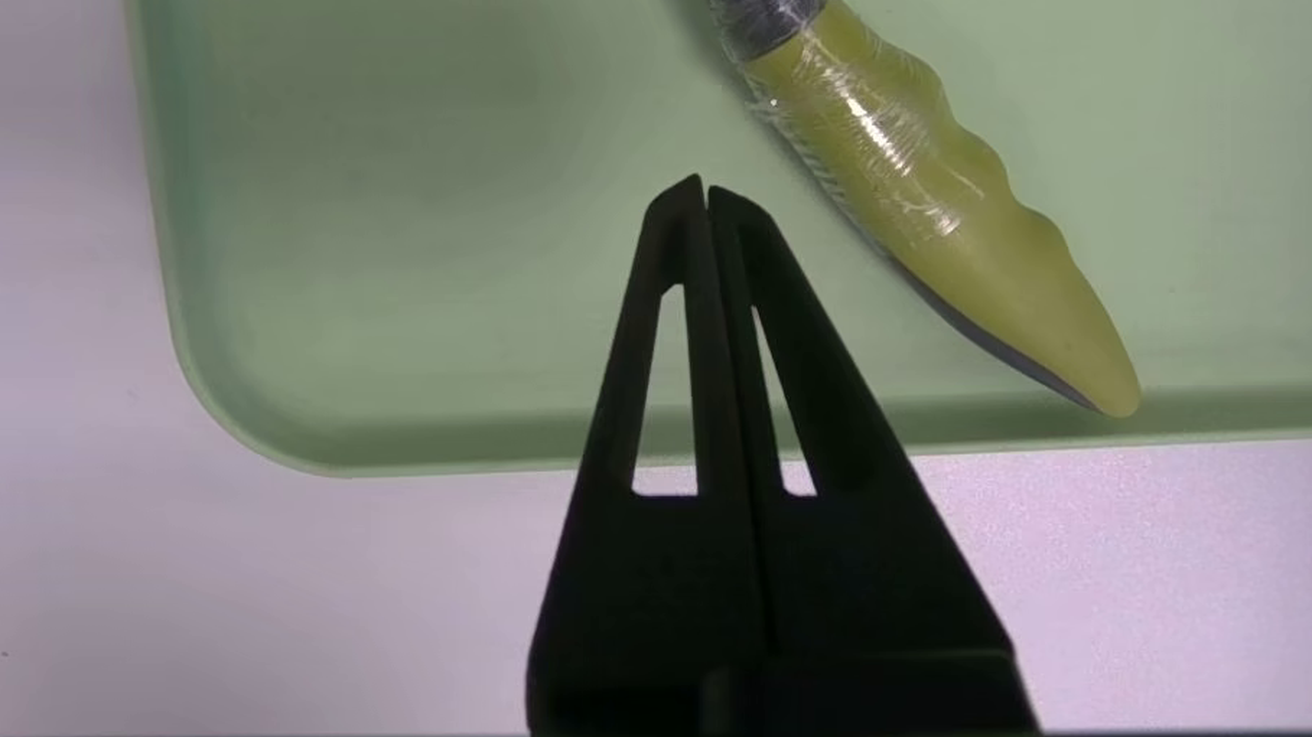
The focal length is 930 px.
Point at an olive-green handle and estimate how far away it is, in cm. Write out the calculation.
Location: (850, 95)
Opposite edges: (903, 265), (1008, 181)
Apparent size = √((1008 − 903)² + (265 − 181)²) = 134 px
Actual size ≈ 2.6 cm
Distance from the camera = focal length × actual size / apparent size = 930 × 2.6 / 134 = 18.0 cm
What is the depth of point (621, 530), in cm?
7.9
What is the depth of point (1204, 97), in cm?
20.0
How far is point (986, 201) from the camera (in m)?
0.177
